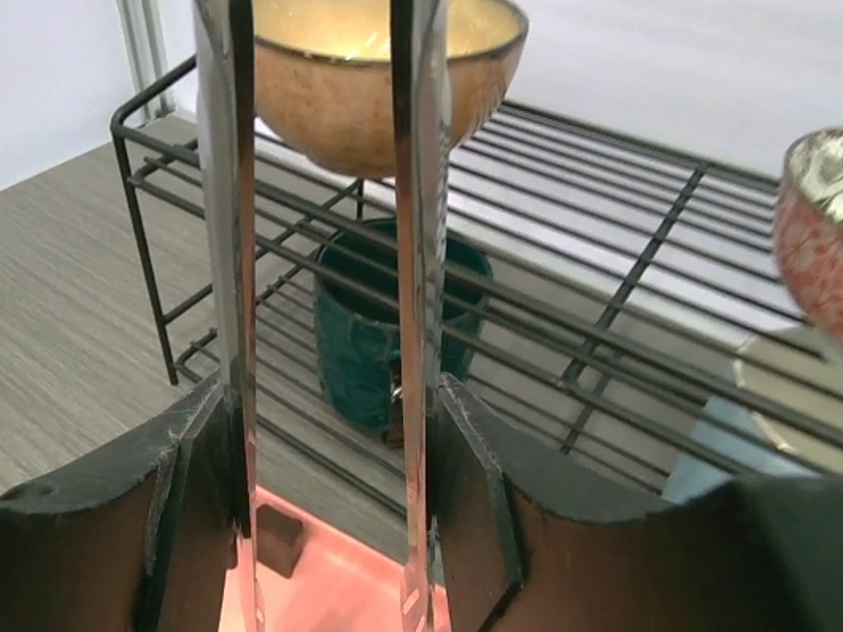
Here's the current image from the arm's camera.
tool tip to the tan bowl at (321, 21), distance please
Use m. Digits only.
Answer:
0.204
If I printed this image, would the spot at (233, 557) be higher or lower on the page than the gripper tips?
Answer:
lower
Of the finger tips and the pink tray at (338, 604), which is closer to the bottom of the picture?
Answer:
the pink tray at (338, 604)
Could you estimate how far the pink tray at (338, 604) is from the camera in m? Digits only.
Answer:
0.278
